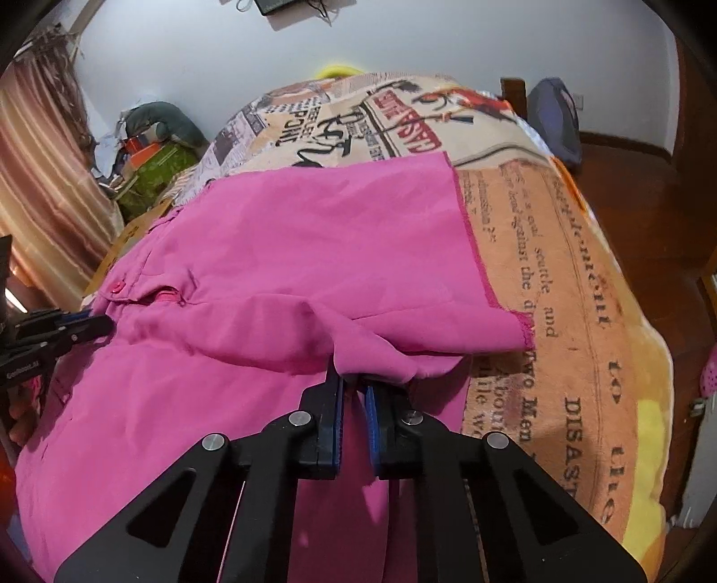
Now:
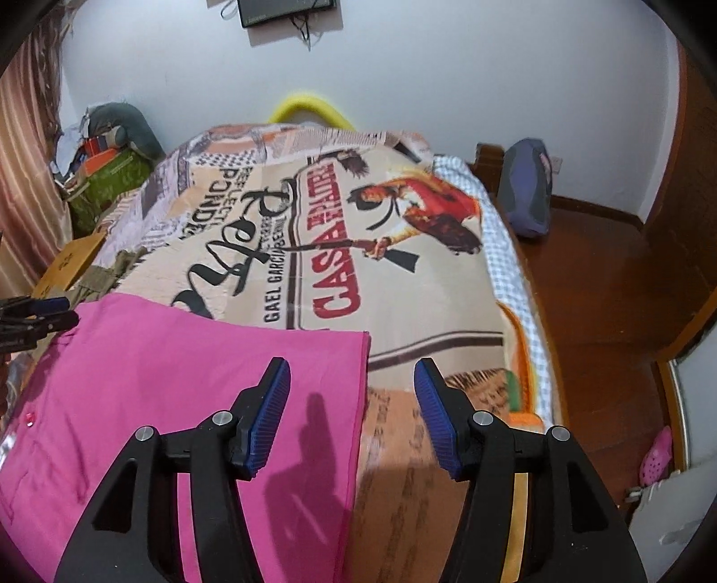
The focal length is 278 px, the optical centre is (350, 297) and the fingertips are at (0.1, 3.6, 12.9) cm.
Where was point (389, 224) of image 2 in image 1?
[447, 107]
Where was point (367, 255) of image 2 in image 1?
[438, 121]
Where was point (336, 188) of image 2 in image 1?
[399, 101]
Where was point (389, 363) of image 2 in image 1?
[472, 161]
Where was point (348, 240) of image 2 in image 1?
[421, 117]
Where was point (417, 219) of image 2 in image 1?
[466, 104]
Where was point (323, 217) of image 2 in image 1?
[397, 111]
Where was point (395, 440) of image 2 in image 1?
[492, 184]
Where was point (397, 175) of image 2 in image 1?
[444, 87]
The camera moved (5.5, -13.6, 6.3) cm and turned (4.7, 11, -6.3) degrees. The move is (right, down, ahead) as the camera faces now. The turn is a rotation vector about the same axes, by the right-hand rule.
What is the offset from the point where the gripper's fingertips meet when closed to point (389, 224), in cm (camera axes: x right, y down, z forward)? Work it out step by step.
Same point in image 1: (447, 107)
Lens distortion: too large to triangulate
Depth: about 25.0 cm
Right of the camera: about 3.7 cm
Down from the camera: about -6.8 cm
From the fingertips = (right, down, depth) - fingertips = (3.7, -6.8, 25.0) - (0.1, 3.6, 12.9) = (3.6, -10.4, 12.1) cm
Between the fingers? no
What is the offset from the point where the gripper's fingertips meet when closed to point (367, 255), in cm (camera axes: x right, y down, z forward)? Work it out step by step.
Same point in image 1: (438, 121)
Lens distortion: too large to triangulate
Depth: about 23.3 cm
Right of the camera = (x - centre x) * depth / focal length = (367 - 350) * 23.3 / 278 = 1.4 cm
Down from the camera = (y - centre y) * depth / focal length = (255 - 297) * 23.3 / 278 = -3.5 cm
From the fingertips = (right, down, depth) - fingertips = (1.4, -3.5, 23.3) - (0.1, 3.6, 12.9) = (1.3, -7.1, 10.4) cm
Between the fingers? no
